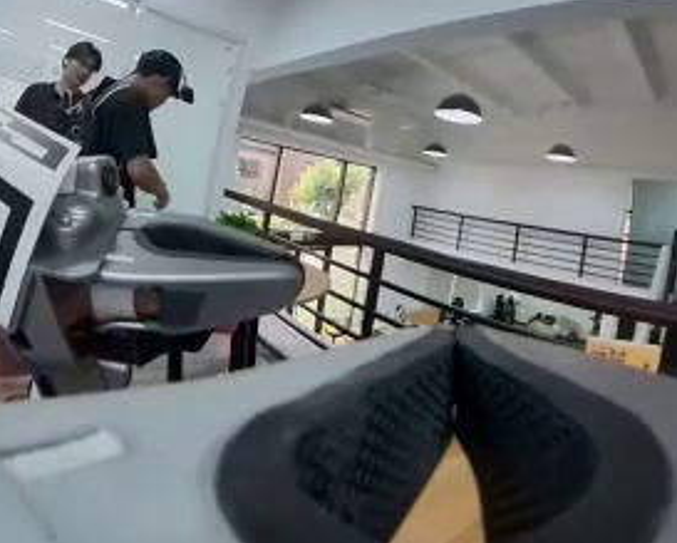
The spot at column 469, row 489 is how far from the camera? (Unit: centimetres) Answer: Maybe 64.3 centimetres.
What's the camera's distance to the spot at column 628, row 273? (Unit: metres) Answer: 5.010 metres, roughly.
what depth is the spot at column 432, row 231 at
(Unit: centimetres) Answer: I'd say 780.2 centimetres.
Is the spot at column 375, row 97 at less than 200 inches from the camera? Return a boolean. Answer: False
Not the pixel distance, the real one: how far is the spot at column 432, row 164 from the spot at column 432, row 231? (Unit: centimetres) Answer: Just about 144.2 centimetres.
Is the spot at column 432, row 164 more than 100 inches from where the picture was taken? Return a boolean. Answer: True
